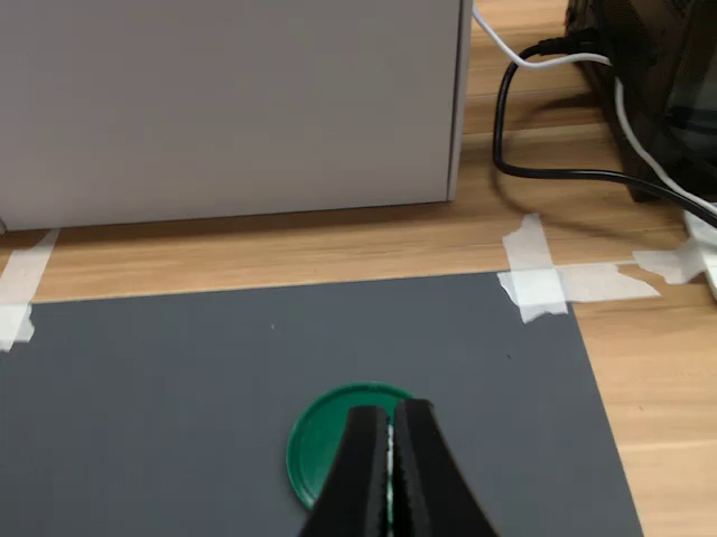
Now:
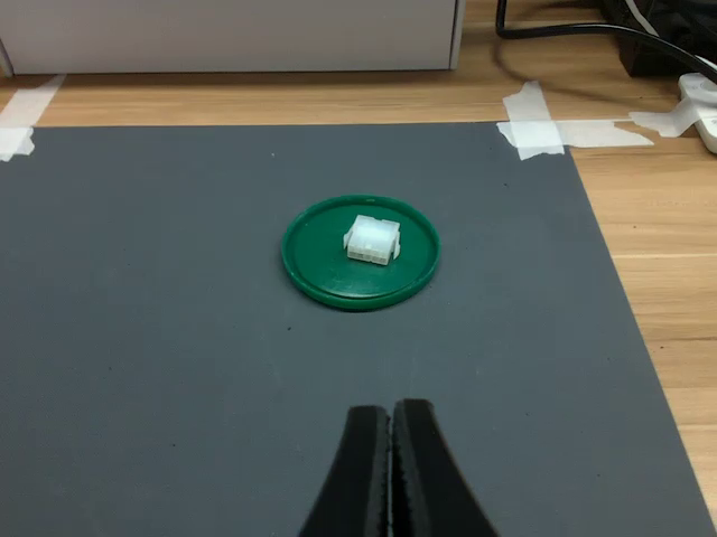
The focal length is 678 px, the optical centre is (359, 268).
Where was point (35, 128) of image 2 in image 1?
[33, 304]
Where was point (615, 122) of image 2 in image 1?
[619, 266]
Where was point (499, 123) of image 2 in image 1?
[500, 274]
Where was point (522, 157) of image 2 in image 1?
[525, 319]
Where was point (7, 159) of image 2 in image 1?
[7, 348]
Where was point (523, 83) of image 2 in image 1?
[523, 216]
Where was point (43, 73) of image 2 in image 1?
[36, 228]
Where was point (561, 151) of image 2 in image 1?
[565, 310]
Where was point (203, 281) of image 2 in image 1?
[208, 503]
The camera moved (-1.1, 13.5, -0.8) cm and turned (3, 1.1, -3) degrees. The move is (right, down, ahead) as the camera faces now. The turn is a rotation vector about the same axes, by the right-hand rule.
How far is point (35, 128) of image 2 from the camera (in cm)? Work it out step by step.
In image 1: (33, 304)
Lens distortion: small
Corrected for the turn = (33, 304) rotated by (-3, -1.1, 3) degrees = (13, 323)
Disparity in y = 323 − 128 = 195 px
Pixels from centre = 323 − 268 = 55 px
Depth = (focal length × move down − pixels from centre × move ahead) / disparity = (678 × 13.5 − 55 × (-0.8)) / 195 = (9153 − (-44)) / 195 = 9197 / 195 = 47.2 cm
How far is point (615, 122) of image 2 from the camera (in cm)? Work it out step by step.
In image 1: (619, 266)
Lens distortion: small
Corrected for the turn = (619, 266) rotated by (-3, -1.1, 3) degrees = (603, 315)
Disparity in y = 315 − 122 = 193 px
Pixels from centre = 315 − 268 = 47 px
Depth = (focal length × move down − pixels from centre × move ahead) / disparity = (678 × 13.5 − 47 × (-0.8)) / 193 = (9153 − (-37.6)) / 193 = 9190.6 / 193 = 47.6 cm
